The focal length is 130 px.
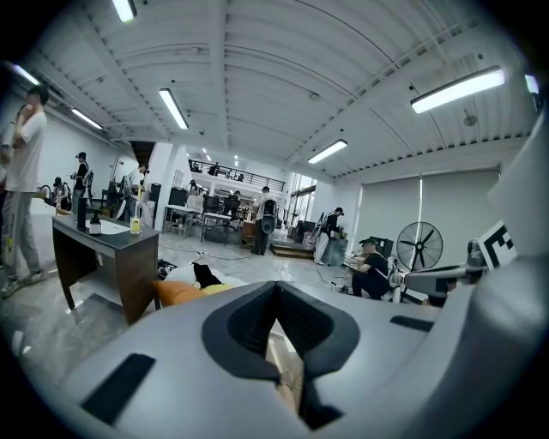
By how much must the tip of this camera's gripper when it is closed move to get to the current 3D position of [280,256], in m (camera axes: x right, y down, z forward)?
(0.188, 0.998, 3.300)

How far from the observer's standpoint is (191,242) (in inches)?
112.43

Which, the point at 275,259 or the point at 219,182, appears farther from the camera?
the point at 219,182

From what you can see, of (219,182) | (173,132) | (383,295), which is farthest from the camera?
(219,182)

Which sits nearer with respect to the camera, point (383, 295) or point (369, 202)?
point (383, 295)

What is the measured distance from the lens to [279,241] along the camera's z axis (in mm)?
4208

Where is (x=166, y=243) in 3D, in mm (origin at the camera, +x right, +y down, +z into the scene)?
(-2286, 557, 2287)

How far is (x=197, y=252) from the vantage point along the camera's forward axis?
2.34 meters

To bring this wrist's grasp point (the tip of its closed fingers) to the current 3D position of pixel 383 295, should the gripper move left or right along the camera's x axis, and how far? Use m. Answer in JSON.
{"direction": "right", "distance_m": 1.556}

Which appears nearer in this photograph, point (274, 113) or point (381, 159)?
point (274, 113)

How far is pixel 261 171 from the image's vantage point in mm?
5171

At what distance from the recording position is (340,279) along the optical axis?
244.0 cm

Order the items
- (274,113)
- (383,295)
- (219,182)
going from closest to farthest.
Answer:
(383,295) → (274,113) → (219,182)

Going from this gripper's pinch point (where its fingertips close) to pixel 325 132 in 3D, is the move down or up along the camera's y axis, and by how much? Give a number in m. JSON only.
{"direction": "up", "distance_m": 1.687}

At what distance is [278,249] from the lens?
374.9cm

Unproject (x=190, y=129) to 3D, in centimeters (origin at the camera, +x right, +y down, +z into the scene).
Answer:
(-214.7, -231.6, 262.8)

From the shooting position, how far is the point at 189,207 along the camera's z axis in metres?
3.36

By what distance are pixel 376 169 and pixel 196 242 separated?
5.03 meters

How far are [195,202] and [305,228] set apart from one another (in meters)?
3.76

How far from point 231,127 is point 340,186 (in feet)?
12.30

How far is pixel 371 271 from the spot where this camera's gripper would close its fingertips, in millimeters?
2080

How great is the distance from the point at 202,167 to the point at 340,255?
19.285 feet

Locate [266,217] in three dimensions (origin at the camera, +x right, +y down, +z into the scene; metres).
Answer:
(-0.172, -0.016, 3.030)

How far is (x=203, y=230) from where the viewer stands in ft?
10.55

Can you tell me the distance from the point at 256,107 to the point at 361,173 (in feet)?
10.61

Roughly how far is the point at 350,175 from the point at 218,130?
400.9 cm

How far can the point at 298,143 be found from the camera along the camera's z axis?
2.82m
